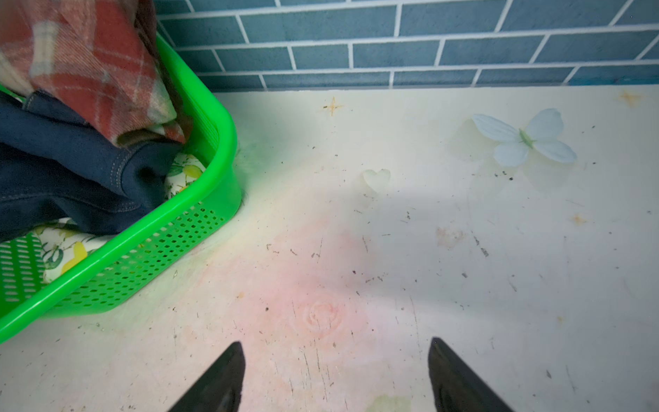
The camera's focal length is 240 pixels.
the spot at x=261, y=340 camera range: 224 mm
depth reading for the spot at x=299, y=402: 198 mm
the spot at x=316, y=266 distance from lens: 251 mm
